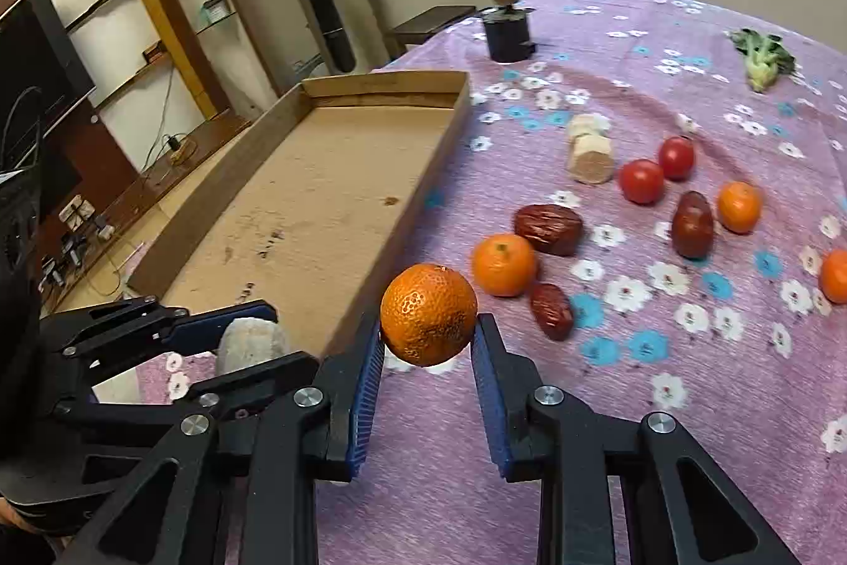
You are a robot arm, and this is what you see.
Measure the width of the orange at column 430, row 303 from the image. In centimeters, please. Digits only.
2.9
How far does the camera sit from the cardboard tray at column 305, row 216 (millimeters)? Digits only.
296
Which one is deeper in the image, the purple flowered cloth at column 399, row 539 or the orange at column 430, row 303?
purple flowered cloth
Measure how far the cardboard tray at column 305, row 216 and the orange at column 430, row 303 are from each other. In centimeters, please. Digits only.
21.4
